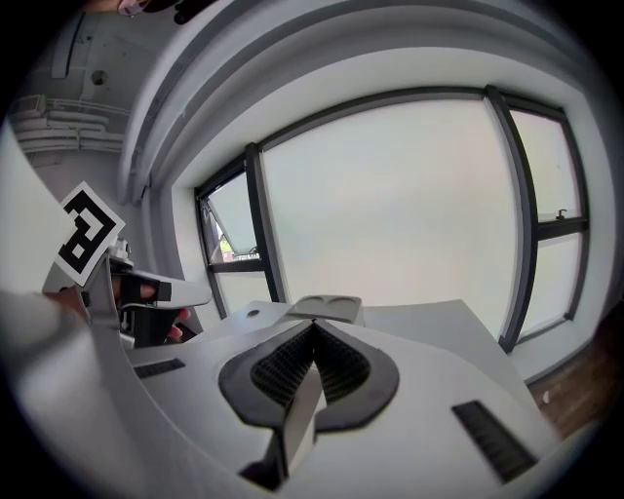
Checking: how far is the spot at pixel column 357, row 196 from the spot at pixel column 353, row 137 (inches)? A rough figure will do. 14
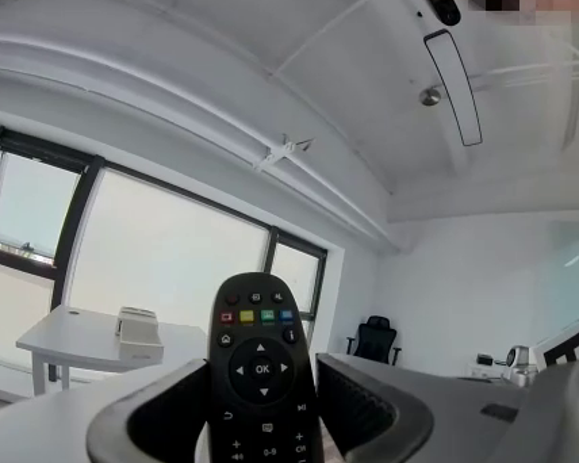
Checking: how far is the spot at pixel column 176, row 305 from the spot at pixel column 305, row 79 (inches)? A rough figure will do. 100
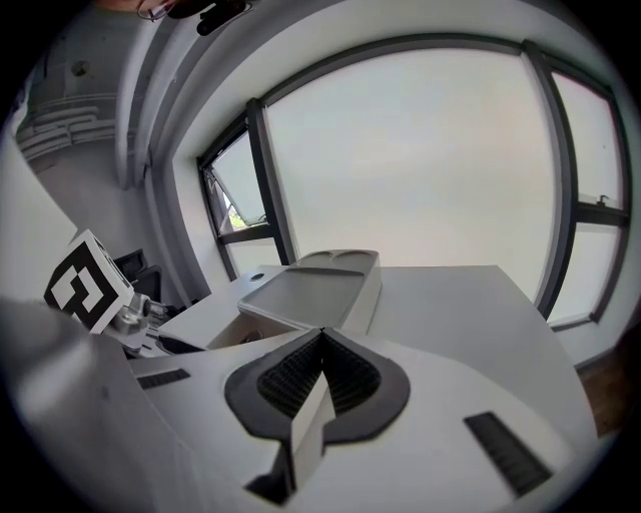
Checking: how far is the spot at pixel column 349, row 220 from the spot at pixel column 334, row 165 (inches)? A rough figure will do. 12
